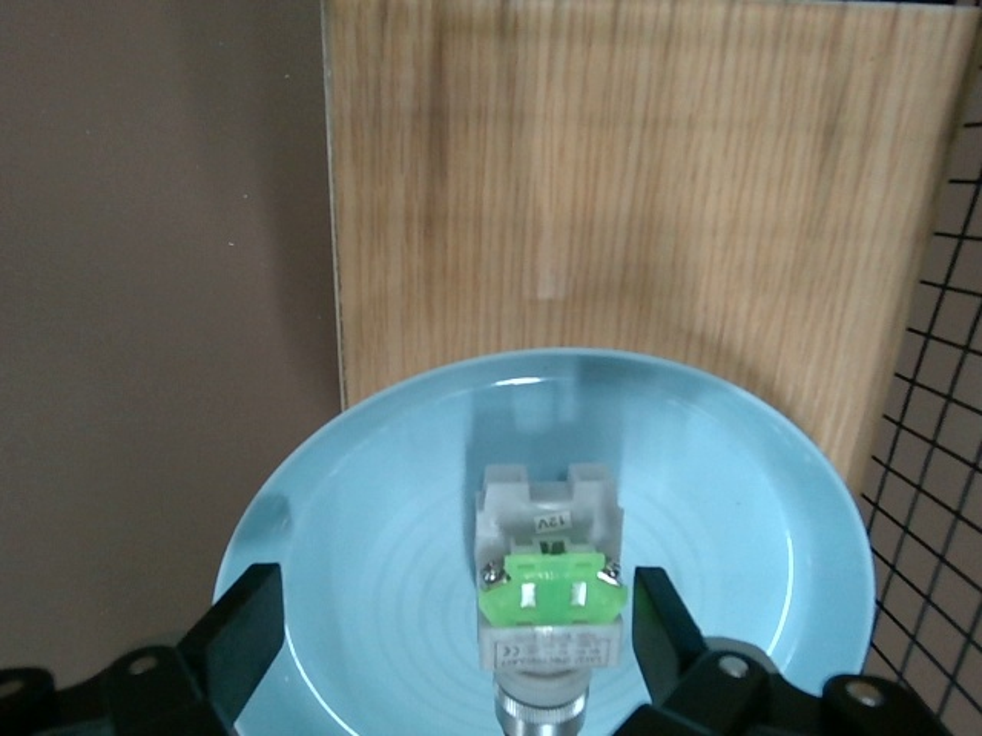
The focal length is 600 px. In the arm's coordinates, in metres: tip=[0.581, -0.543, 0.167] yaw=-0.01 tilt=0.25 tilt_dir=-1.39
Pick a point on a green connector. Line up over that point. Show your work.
Green connector: pixel (551, 591)
Spot straight below the gripper: (458, 565)
Gap right in the image: about 0.024 m
Gap up in the image: about 0.013 m (measured in the arm's xy plane; from this camera angle, the point appears below the landing spot)
Image right, in the arm's axes = (cos(yaw), sin(yaw)) = (cos(-0.01), sin(-0.01)) = (1.000, -0.010)
Image up, in the arm's axes = (-sin(yaw), cos(yaw)) = (0.010, 1.000)
Move = gap right * image right + gap up * image up = 0.024 * (1.000, -0.010) + 0.013 * (0.010, 1.000) = (0.024, 0.013) m
Goal = tip + move = (0.581, -0.543) + (0.024, 0.013) = (0.605, -0.530) m
Length of the move = sqrt(0.024^2 + 0.013^2) = 0.027 m
Lined up before the move (within 0.02 m)? 0.027 >= 0.02, so no
